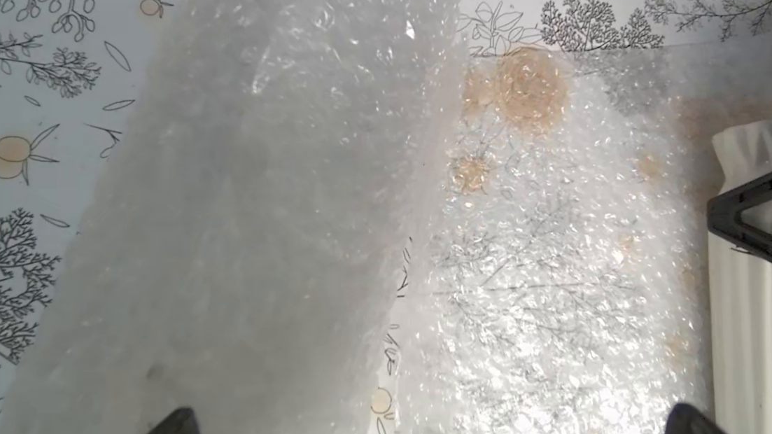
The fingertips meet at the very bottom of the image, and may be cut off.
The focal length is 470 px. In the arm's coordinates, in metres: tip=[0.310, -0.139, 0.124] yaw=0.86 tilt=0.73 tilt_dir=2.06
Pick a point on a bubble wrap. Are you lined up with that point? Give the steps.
Bubble wrap: pixel (220, 306)
Going straight down, the gripper lands at: (377, 375)
Error right in the image ≈ -0.043 m
Error up in the image ≈ 0.021 m
Image right, in the arm's axes = (cos(yaw), sin(yaw)) = (cos(0.86), sin(0.86)) = (0.652, 0.758)
Image up, in the arm's axes = (-sin(yaw), cos(yaw)) = (-0.758, 0.652)
Move = error right × image right + error up × image up = -0.043 × (0.652, 0.758) + 0.021 × (-0.758, 0.652) = (-0.044, -0.019) m
Target = tip + move = (0.310, -0.139) + (-0.044, -0.019) = (0.266, -0.158) m
Length of the move = √((-0.044)² + (-0.019)²) = 0.048 m
Lined up (within 0.02 m)? 0.048 ≥ 0.02, so no
